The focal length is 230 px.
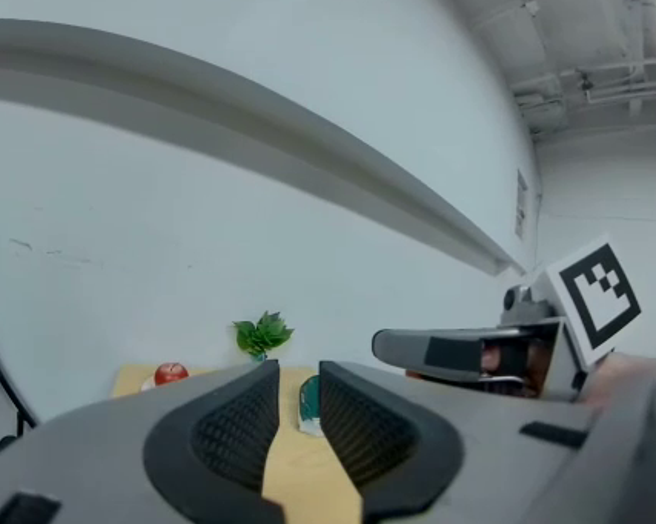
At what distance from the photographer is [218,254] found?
602 millimetres

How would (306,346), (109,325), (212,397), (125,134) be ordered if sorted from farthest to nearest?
(306,346), (109,325), (125,134), (212,397)

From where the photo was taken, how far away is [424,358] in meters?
0.14

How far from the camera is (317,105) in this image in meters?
0.53

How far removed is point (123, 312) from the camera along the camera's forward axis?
47.1 cm

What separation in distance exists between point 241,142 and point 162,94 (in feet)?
0.88

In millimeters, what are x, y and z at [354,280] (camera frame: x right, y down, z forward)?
(101, 71, 893)

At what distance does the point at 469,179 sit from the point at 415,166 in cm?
50.5

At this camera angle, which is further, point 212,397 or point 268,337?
point 268,337

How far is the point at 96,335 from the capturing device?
430 millimetres

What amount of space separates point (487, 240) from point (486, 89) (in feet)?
3.63

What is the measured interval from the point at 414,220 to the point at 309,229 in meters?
0.57

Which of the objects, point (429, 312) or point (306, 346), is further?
point (429, 312)

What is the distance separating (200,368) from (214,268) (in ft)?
1.01

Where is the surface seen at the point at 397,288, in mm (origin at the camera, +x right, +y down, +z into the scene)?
(316, 121, 1049)

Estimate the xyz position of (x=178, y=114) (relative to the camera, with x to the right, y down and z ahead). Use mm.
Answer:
(-399, -400, 482)

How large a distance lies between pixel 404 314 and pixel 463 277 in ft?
2.10

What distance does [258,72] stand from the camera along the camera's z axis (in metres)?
0.43

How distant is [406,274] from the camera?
3.532 feet

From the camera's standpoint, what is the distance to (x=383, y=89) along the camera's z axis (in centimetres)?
66.8

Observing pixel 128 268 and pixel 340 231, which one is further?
pixel 340 231

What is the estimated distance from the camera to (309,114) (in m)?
0.54

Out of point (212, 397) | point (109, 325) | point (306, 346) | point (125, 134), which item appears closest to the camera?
point (212, 397)
